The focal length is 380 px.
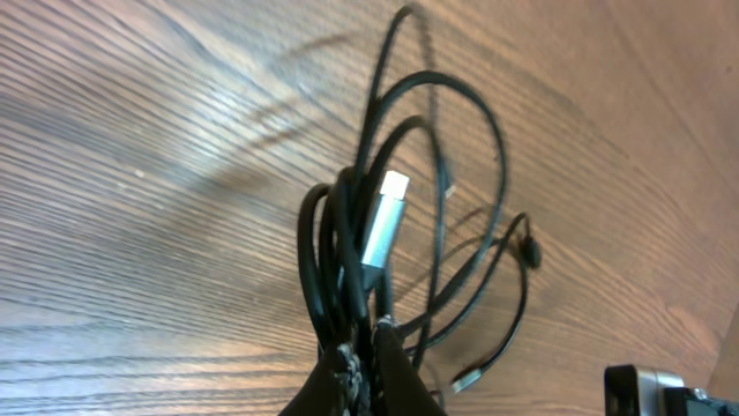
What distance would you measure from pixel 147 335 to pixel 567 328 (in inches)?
15.67

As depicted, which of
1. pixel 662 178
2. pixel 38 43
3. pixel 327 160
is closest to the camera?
pixel 38 43

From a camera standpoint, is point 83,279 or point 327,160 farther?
point 327,160

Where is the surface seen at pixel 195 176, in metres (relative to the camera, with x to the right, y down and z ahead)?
(-0.097, -0.018, 0.206)

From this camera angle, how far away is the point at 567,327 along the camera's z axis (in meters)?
0.406

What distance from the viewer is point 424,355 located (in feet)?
1.021

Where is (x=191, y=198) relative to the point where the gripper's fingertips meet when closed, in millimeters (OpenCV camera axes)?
(-99, -39, 112)

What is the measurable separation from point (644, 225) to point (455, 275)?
299 millimetres

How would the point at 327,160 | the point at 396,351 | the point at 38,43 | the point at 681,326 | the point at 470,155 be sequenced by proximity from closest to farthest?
the point at 396,351 → the point at 38,43 → the point at 327,160 → the point at 470,155 → the point at 681,326

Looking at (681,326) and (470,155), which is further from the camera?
(681,326)

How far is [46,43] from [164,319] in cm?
14.7

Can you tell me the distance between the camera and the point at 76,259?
187mm

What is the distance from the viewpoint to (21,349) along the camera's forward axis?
0.597 feet

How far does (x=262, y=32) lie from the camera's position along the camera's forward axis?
0.211 metres

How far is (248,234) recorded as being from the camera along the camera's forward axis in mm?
226

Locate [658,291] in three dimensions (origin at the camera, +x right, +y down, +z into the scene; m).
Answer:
(0.386, 0.112, 0.498)

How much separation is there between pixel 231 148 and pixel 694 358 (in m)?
0.762

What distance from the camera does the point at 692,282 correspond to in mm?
544

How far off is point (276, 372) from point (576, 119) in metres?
0.342

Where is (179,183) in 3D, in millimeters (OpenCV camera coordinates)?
(-104, -14, 203)

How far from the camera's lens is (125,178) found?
19.1 cm

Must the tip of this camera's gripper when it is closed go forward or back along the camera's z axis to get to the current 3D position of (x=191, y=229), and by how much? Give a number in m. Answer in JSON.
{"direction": "forward", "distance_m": 0.115}

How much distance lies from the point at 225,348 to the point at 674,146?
0.540 metres

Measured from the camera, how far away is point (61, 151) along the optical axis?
0.580 ft

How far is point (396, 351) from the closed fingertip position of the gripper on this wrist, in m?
0.022

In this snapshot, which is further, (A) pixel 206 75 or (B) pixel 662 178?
(B) pixel 662 178

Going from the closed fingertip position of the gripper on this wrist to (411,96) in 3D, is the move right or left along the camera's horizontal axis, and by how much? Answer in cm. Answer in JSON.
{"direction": "right", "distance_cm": 3.0}
